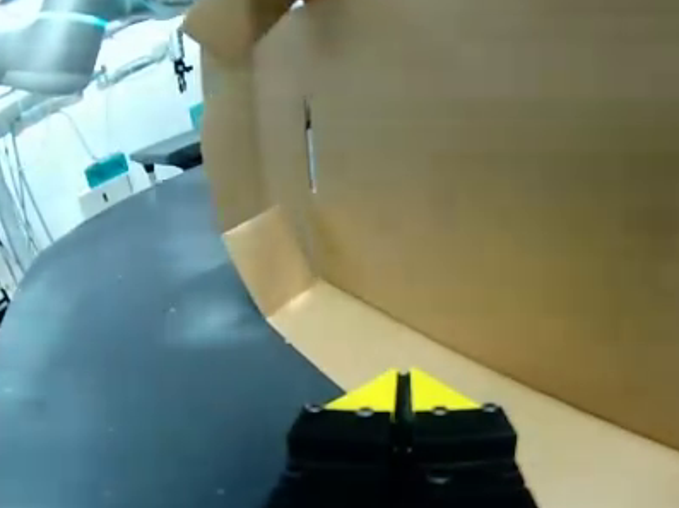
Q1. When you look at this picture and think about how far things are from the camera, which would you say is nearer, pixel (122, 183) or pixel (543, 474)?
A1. pixel (543, 474)

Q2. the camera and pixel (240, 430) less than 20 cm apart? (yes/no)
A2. yes

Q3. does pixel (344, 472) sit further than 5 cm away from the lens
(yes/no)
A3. yes

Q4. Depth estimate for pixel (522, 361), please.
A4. 10.1 cm

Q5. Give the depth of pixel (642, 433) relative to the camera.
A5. 6.8 cm

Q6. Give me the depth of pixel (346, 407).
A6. 8.6 cm

